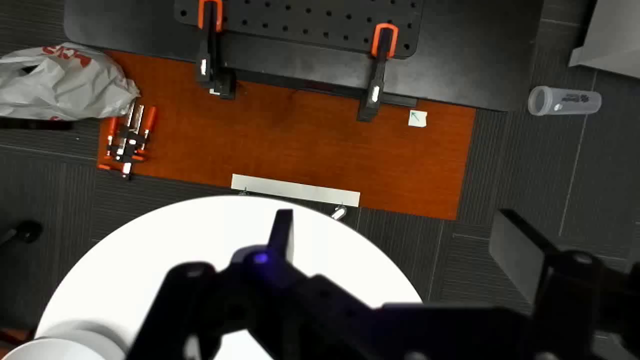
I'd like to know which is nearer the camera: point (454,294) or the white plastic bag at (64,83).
white plastic bag at (64,83)
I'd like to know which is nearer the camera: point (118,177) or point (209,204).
point (209,204)
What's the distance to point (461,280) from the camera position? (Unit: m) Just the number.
1.32
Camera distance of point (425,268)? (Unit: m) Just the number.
1.31
